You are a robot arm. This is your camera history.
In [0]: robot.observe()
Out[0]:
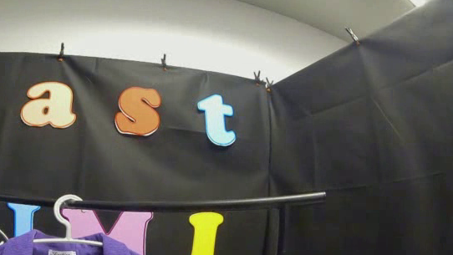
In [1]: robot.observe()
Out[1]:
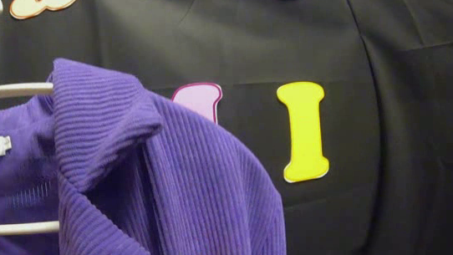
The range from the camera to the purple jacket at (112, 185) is 4.6in.
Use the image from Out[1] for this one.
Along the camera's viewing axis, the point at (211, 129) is 6.1in out.
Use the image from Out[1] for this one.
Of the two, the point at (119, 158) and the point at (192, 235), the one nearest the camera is the point at (119, 158).
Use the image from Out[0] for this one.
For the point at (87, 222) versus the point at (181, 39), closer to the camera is the point at (87, 222).
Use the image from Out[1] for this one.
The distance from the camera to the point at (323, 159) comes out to 27.7in.
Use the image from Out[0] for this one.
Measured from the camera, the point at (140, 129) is 41.2in away.
